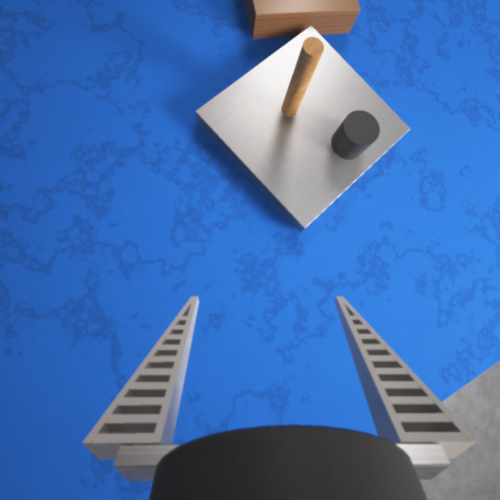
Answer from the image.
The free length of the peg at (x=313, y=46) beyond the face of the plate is 7.0 centimetres.
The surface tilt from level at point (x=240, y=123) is 0°.
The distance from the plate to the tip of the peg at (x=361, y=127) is 2.7 centimetres.
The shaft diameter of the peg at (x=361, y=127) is 3.5 centimetres.
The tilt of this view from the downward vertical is 10°.
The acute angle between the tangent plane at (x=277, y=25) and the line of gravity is 0°.
